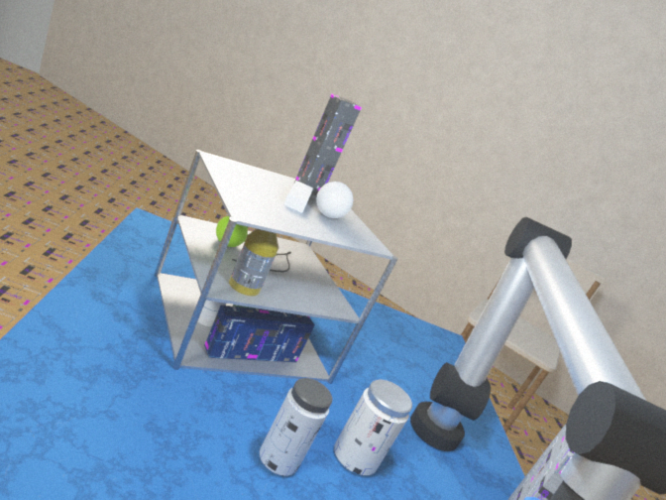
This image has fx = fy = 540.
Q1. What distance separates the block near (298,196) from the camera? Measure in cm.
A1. 96.1 cm

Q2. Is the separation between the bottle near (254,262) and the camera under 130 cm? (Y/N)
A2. Y

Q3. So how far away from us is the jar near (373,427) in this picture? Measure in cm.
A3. 82.8 cm

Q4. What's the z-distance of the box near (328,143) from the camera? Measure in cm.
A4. 104.4 cm

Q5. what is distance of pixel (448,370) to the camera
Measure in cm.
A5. 100.0 cm

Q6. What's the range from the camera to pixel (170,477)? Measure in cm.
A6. 70.7 cm

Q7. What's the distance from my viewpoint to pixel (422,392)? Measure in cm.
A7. 117.5 cm

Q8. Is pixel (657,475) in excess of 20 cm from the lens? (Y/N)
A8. Y

